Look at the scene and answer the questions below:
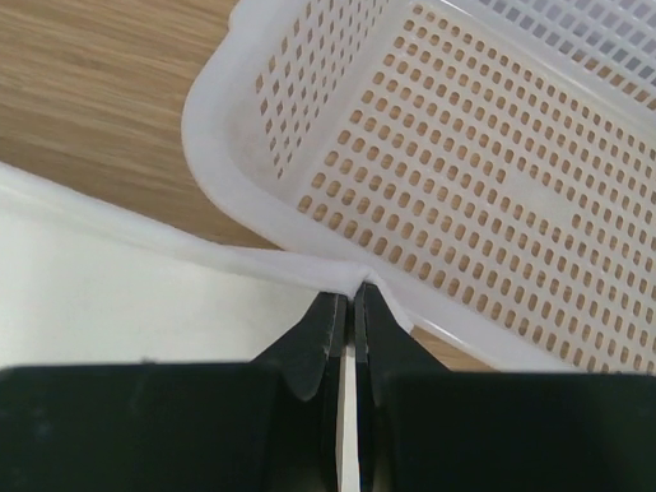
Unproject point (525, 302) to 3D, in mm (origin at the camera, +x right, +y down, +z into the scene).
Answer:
(114, 33, 282)

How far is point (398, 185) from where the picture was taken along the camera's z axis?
0.934 ft

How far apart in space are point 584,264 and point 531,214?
0.04 m

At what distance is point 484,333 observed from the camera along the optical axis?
16.7 cm

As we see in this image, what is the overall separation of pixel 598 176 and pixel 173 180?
10.35 inches

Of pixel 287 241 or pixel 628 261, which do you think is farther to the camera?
pixel 628 261

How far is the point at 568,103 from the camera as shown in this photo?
32.5 cm

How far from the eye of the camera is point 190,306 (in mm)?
240

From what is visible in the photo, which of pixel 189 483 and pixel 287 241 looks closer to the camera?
pixel 189 483

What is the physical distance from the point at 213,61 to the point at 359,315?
4.18 inches

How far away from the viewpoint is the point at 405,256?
275 mm

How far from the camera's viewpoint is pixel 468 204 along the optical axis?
29.4cm

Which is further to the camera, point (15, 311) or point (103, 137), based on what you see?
point (103, 137)

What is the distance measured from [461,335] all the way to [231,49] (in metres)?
0.13

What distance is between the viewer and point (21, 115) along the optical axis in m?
0.26

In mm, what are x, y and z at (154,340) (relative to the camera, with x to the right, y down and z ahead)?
(-81, 44, 239)

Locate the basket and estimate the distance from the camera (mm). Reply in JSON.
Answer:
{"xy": [522, 189], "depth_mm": 301}

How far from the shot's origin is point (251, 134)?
0.653 ft
